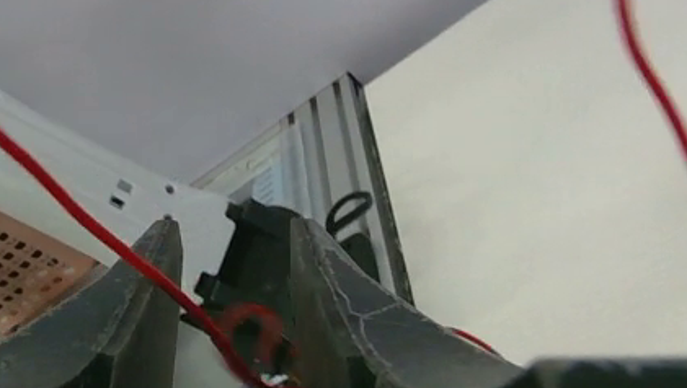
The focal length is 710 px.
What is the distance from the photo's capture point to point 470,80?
58.7 cm

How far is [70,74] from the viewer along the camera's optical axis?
677 millimetres

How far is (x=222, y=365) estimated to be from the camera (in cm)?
58.1

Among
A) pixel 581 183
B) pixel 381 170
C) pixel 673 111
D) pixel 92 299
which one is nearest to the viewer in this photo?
pixel 92 299

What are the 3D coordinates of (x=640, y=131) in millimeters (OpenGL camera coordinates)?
(179, 39, -459)

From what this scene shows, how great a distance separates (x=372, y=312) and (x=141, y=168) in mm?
309

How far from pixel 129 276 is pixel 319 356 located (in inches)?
1.21

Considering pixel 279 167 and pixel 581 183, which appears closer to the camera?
pixel 581 183

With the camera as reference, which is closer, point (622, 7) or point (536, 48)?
point (622, 7)

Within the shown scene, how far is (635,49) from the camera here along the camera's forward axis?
484mm

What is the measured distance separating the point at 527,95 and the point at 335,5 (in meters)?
0.215

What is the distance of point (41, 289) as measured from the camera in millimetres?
814

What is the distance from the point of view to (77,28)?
2.107 ft

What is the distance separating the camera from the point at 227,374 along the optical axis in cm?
57.3

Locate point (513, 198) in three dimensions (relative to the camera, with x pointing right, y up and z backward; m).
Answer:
(0.111, -0.002, -0.495)

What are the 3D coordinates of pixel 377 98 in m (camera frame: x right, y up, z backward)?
(0.029, 0.088, -0.653)

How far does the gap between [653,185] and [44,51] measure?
537mm

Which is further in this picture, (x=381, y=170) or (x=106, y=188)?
(x=381, y=170)

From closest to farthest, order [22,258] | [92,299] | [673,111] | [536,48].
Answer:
[92,299] < [673,111] < [536,48] < [22,258]

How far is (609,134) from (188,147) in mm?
442

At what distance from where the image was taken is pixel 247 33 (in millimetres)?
670

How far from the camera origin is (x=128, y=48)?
66.5cm

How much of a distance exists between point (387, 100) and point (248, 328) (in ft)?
1.019
